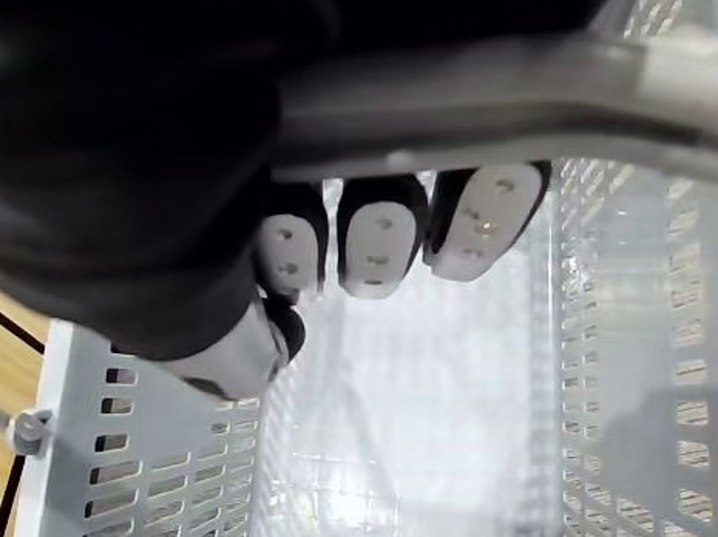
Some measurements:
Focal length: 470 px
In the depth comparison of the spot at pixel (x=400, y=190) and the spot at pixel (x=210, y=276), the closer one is the spot at pixel (x=210, y=276).
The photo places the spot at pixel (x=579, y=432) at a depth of 286 millimeters.
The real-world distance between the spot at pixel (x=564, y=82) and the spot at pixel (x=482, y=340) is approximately 298 millimeters.
